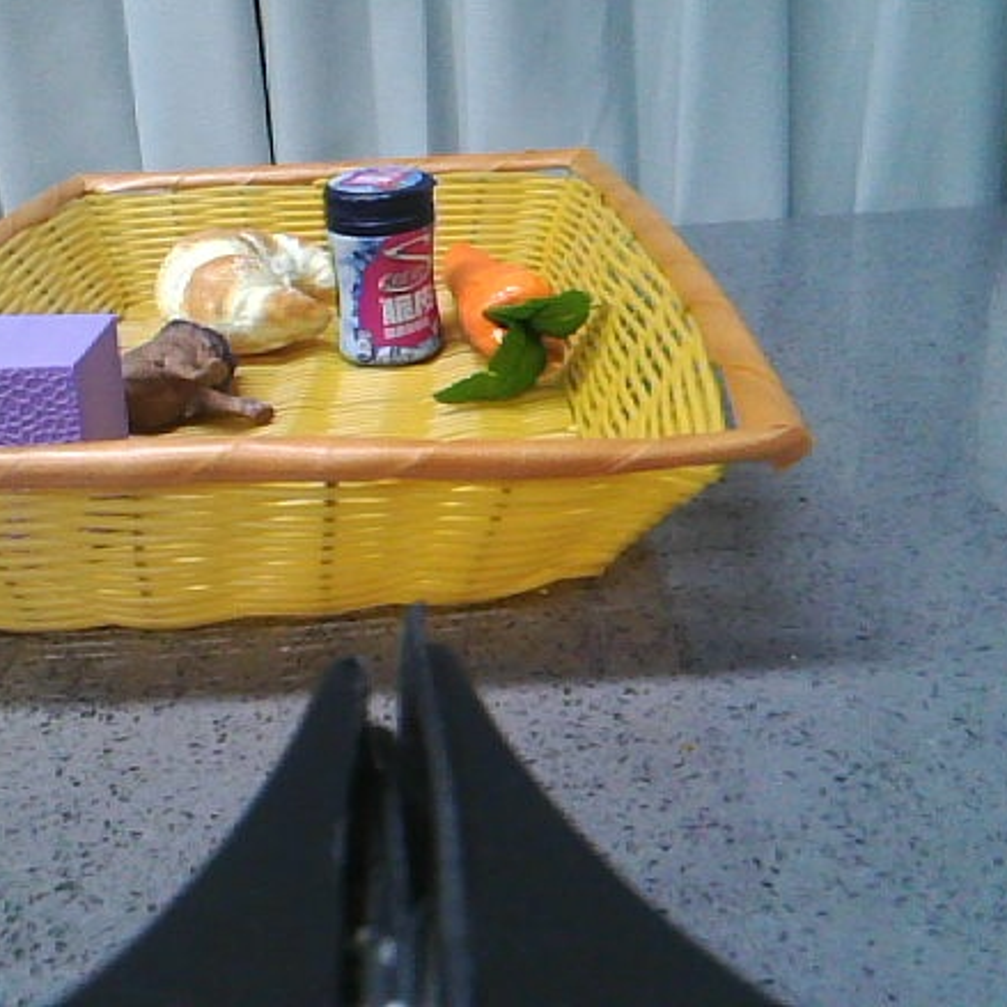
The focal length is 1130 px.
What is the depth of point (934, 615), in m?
0.304
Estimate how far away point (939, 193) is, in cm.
74.1
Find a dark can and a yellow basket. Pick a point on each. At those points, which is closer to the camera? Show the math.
Dark can: at (381, 205), depth ≈ 46.7 cm
Yellow basket: at (381, 496), depth ≈ 25.5 cm
Compare the depths: 25.5 < 46.7
Answer: yellow basket
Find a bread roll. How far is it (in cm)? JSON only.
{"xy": [258, 285], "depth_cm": 50.3}
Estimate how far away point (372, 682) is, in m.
0.104
